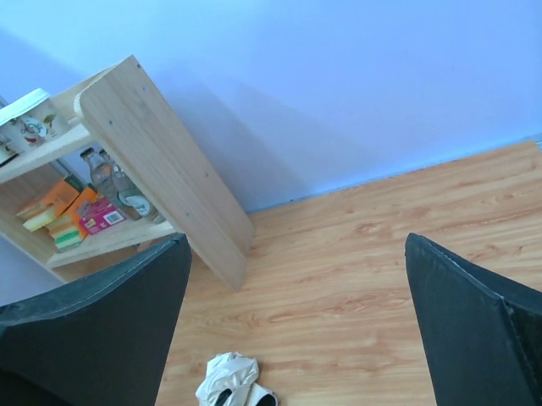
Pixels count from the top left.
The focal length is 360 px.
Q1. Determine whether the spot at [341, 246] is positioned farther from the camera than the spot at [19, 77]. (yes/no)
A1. No.

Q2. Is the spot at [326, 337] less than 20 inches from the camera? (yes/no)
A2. No.

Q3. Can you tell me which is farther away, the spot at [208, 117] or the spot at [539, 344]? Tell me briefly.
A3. The spot at [208, 117].

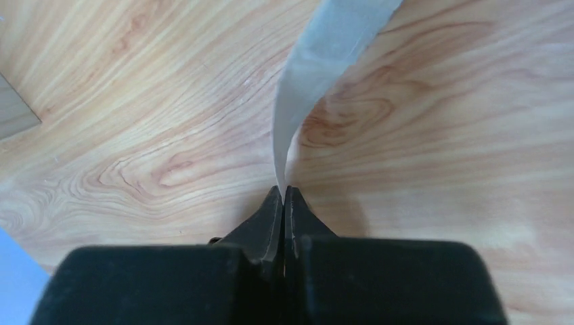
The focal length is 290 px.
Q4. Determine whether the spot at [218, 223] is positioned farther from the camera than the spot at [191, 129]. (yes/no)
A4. Yes.

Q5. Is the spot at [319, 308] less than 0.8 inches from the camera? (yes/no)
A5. No.

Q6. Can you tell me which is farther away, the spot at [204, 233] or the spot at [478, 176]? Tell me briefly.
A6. The spot at [204, 233].

